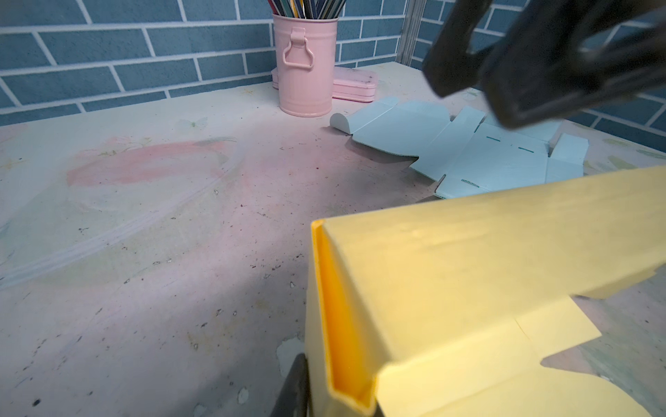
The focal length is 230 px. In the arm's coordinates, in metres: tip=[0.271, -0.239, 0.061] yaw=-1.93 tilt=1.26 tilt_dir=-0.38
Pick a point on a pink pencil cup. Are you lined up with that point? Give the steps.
Pink pencil cup: at (304, 37)
Going straight down, the gripper lands at: (315, 399)
Error right in the picture ≈ -0.027 m
Error up in the picture ≈ 0.357 m
Picture right, in the arm's axes = (cos(yaw), sin(yaw)) = (cos(-1.93), sin(-1.93)) = (-0.352, -0.936)
Picture up, in the arm's axes = (-sin(yaw), cos(yaw)) = (0.936, -0.352)
Move = error right * picture right + error up * picture up = -0.027 * (-0.352, -0.936) + 0.357 * (0.936, -0.352) = (0.344, -0.100) m
Target = tip + move = (0.271, -0.239) + (0.344, -0.100) = (0.615, -0.339) m
Distance to move = sqrt(0.344^2 + (-0.100)^2) = 0.358 m
Lined up (within 0.02 m)? 0.358 >= 0.02, so no
